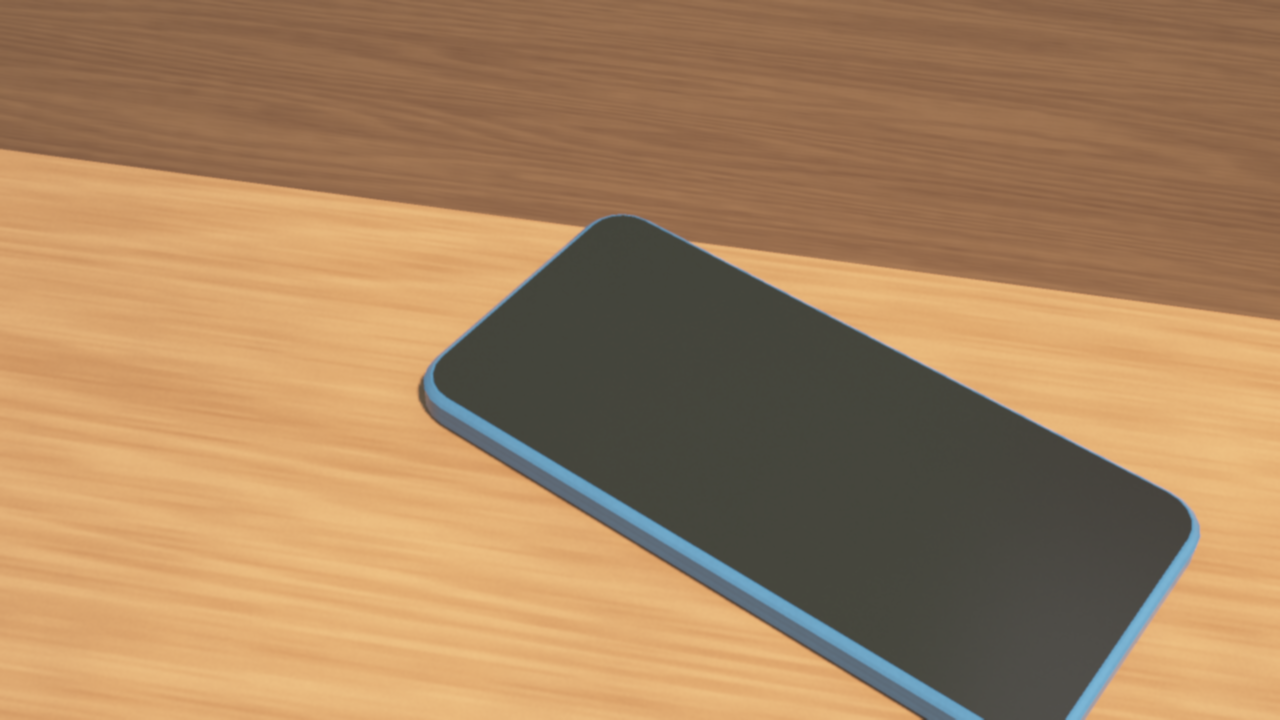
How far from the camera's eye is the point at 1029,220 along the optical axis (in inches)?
59.61

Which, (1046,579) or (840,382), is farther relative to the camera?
(840,382)

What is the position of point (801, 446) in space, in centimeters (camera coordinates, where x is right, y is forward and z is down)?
(3.3, 37.2, 1.8)

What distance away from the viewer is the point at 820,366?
0.388 metres

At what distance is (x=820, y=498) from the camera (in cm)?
36.3

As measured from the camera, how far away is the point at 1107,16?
171.4cm

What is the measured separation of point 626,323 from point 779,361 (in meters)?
0.034

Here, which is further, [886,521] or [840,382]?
[840,382]

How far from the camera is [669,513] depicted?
0.360 m

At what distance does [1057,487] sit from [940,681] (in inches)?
2.16

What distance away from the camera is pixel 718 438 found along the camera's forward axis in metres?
0.373

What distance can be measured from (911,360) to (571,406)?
7.4 centimetres

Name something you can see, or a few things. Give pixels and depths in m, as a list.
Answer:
- phone [819,476]: 0.367 m

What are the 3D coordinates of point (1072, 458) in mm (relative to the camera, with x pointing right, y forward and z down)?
(88, 372, 20)

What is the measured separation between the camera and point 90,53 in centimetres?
163.7

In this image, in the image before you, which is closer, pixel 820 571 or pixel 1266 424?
pixel 820 571

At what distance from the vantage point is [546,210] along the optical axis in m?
1.508
